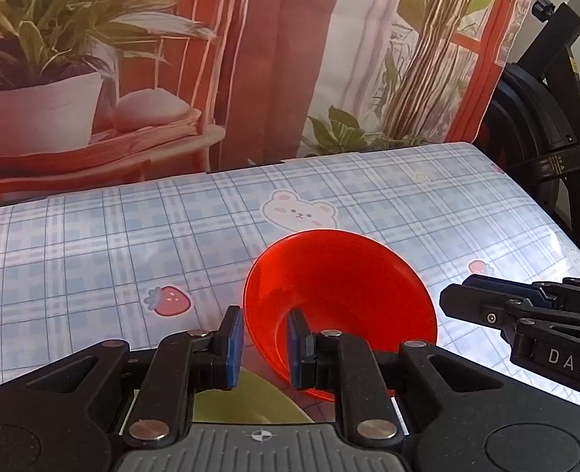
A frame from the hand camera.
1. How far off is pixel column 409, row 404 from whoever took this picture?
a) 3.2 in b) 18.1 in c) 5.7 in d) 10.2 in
a) 3.2 in
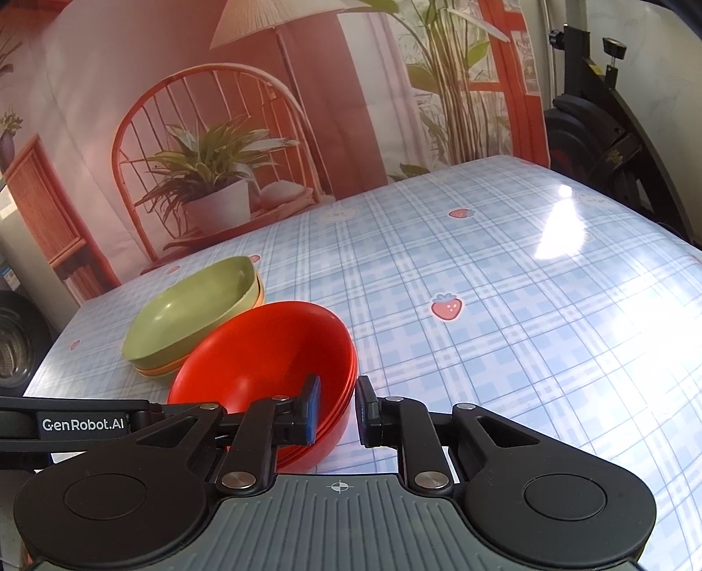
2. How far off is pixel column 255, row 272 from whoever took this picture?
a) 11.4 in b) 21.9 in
a) 11.4 in
